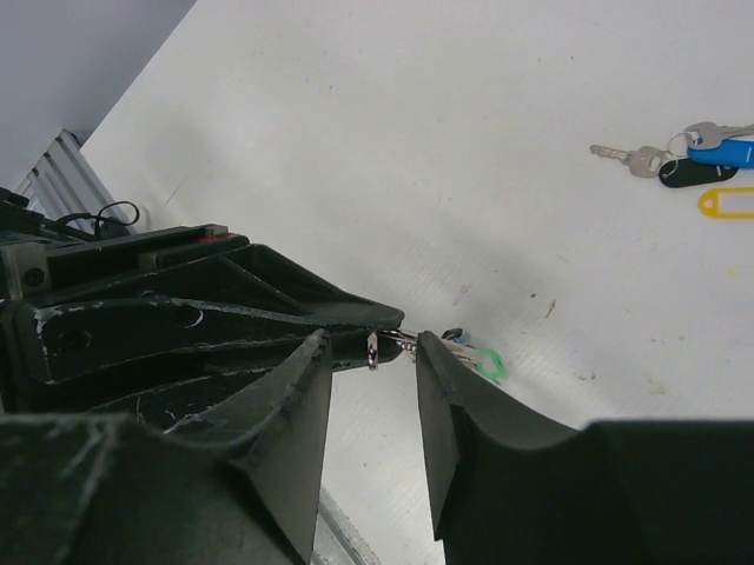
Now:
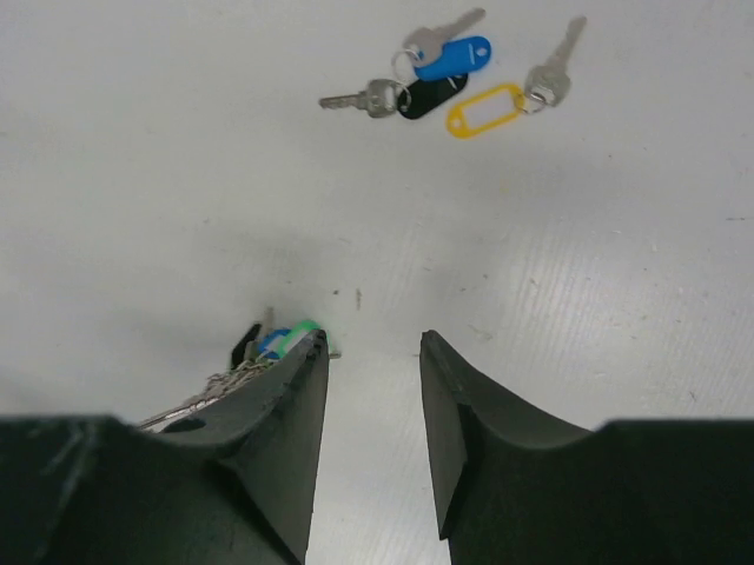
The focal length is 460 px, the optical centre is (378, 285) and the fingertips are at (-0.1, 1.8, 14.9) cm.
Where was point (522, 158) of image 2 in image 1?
out of view
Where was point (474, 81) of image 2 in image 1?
[741, 176]
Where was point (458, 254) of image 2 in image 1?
[662, 309]
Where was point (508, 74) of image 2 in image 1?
out of view
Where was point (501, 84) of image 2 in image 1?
out of view
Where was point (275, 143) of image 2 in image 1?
[536, 164]
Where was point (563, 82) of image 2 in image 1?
out of view
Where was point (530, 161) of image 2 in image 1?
out of view
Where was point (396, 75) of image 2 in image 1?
[668, 149]
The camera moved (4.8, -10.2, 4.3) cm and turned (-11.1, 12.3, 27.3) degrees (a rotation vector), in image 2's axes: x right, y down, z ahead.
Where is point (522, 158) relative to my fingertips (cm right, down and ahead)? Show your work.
Match in image 1: out of view, so can't triangulate
Depth ≈ 28.2 cm
Right of the camera = (x − centre x) × depth / focal length = (522 − 378) × 28.2 / 460 = 8.8 cm
Down from the camera = (y − centre y) × depth / focal length = (158 − 285) × 28.2 / 460 = -7.8 cm
From the fingertips = (right, down, depth) − fingertips = (8.8, -7.8, 28.2) − (-0.1, 1.8, 14.9) = (8.9, -9.6, 13.3) cm
Between the fingers? no
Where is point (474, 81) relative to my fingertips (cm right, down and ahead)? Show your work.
Match in image 1: (741, 176)
Lens distortion: small
Corrected for the turn = (741, 176) rotated by (11.1, -12.3, -27.3) degrees = (527, -34)
Parallax in y = -34 − 81 = -115 px
Pixels from centre = -34 − 285 = -319 px
Depth = (focal length × move down − pixels from centre × move ahead) / parallax = (460 × (-10.2) − (-319) × 4.3) / (-115) = (-4692 − (-1371.7)) / (-115) = -3320.3 / (-115) = 28.9 cm
Right of the camera = (x − centre x) × depth / focal length = (474 − 378) × 28.9 / 460 = 6.0 cm
Down from the camera = (y − centre y) × depth / focal length = (81 − 285) × 28.9 / 460 = -12.8 cm
From the fingertips = (right, down, depth) − fingertips = (6.0, -12.8, 28.9) − (-0.1, 1.8, 14.9) = (6.1, -14.6, 14.0) cm
Between the fingers? no
